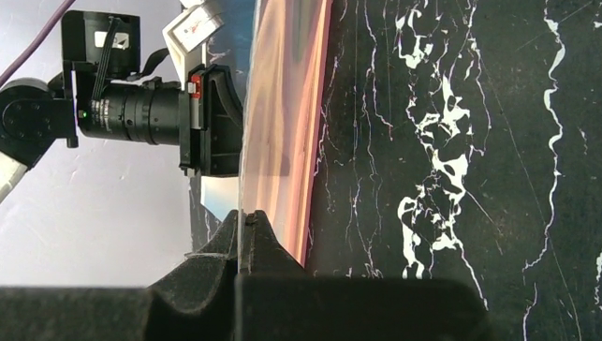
Say which is nearer to the lens: the spot at pixel (380,111) or the spot at pixel (493,241). Tell me briefly. Answer: The spot at pixel (493,241) is closer.
I want to know how far the spot at pixel (80,12) is from the camera. Tell me briefly. Answer: Somewhere near 341 millimetres.
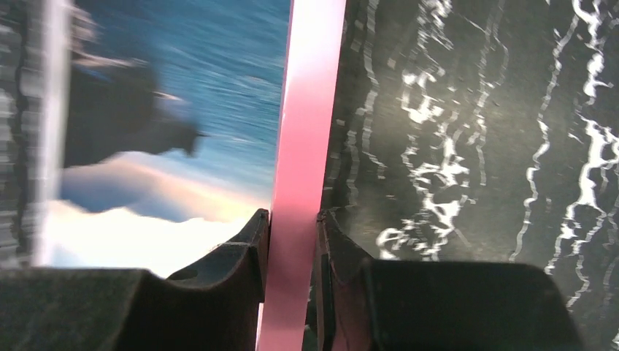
Say which is nearer to the lens: the spot at pixel (582,20) or the spot at pixel (145,263). Tell me briefly. Answer: The spot at pixel (582,20) is closer.
I want to know how far the spot at pixel (368,66) is from the camera. Tell me briefly. Answer: Somewhere near 263 millimetres.
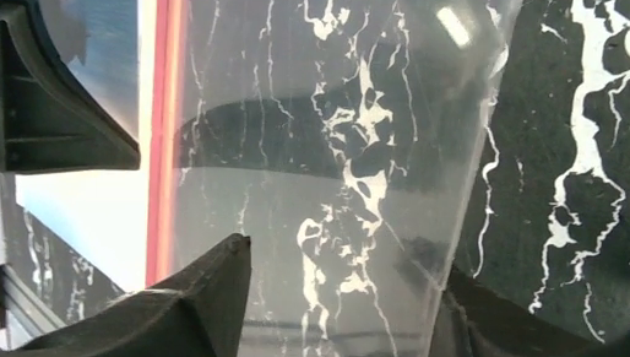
Say which is nearer to the lens: the spot at pixel (470,312) or the spot at pixel (152,150). Tell me briefly. Answer: The spot at pixel (470,312) is closer.
I want to know how far the spot at pixel (544,101) is from the camera. Tell me briefly. Answer: Somewhere near 186 millimetres.
